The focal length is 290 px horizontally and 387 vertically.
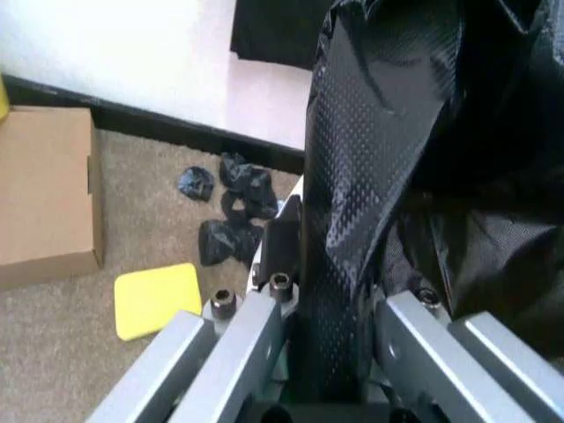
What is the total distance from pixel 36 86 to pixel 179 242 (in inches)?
11.13

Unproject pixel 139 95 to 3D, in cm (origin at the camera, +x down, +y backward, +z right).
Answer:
(-14.6, -46.5, -23.2)

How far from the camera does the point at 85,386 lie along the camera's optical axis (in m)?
0.358

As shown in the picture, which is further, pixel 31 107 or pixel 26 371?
pixel 31 107

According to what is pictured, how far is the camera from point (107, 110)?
47.2 centimetres

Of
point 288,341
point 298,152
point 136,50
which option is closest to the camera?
point 288,341

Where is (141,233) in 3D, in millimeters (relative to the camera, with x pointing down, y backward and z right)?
(24, -457, -225)

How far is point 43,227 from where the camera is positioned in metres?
0.358

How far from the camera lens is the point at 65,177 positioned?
39.3cm

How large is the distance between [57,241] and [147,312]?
0.426ft

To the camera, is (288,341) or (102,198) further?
(102,198)

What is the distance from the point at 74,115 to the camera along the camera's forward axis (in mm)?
432

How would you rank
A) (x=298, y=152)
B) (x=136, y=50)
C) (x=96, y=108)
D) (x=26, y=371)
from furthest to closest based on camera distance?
(x=298, y=152) > (x=96, y=108) > (x=136, y=50) > (x=26, y=371)

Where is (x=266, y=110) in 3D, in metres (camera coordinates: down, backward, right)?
(-0.136, -0.499, -0.025)

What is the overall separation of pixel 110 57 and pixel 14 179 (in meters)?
0.174

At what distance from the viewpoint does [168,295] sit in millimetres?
409

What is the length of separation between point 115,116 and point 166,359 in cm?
51.0

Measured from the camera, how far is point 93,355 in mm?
373

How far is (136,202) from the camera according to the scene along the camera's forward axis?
47.4 cm

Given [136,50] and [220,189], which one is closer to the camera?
[136,50]

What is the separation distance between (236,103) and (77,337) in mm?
348

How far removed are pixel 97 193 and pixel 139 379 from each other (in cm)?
44.9

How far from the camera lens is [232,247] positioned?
0.496 metres
